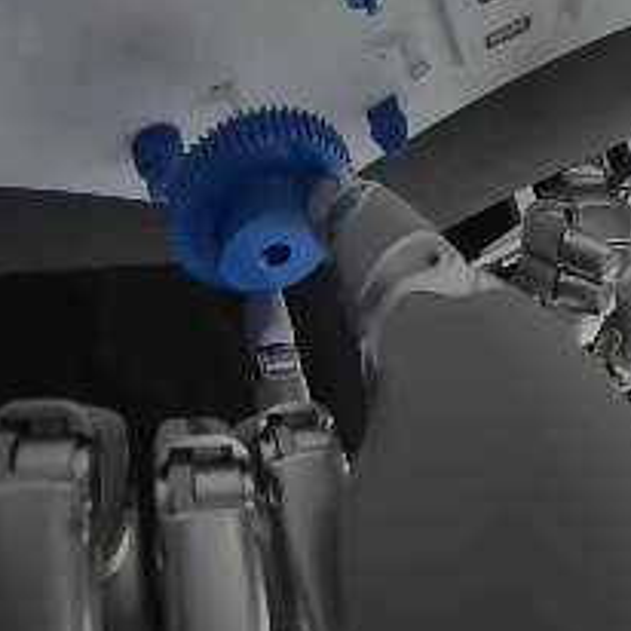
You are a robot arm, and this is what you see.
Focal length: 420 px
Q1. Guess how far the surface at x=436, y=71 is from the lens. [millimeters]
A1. 210 mm

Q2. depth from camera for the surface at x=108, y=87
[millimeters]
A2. 136 mm

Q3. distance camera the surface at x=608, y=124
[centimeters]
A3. 40.6 cm

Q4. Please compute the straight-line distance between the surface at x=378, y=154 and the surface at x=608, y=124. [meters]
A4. 0.340 m

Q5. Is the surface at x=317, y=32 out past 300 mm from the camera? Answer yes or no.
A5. no

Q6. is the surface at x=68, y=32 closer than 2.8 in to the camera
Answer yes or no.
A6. no

